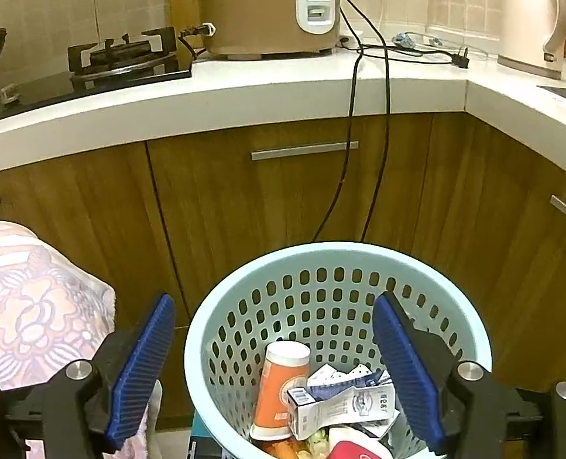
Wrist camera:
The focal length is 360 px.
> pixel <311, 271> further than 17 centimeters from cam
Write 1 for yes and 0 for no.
1
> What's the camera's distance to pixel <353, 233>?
55.6 centimeters
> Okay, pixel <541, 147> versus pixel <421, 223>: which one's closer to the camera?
pixel <541, 147>
